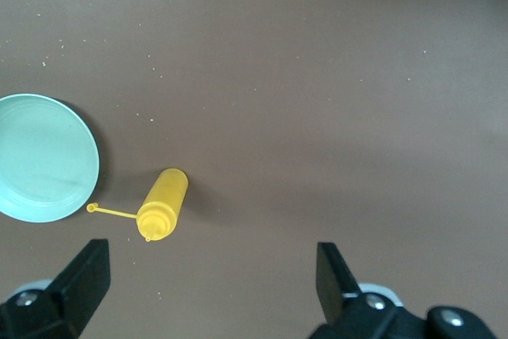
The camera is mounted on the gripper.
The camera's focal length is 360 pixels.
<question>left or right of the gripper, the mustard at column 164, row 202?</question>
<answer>left</answer>
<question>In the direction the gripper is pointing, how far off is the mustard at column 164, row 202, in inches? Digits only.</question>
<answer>10.4</answer>
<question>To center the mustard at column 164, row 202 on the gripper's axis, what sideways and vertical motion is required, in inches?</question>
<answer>3.1 left, then 2.8 down</answer>
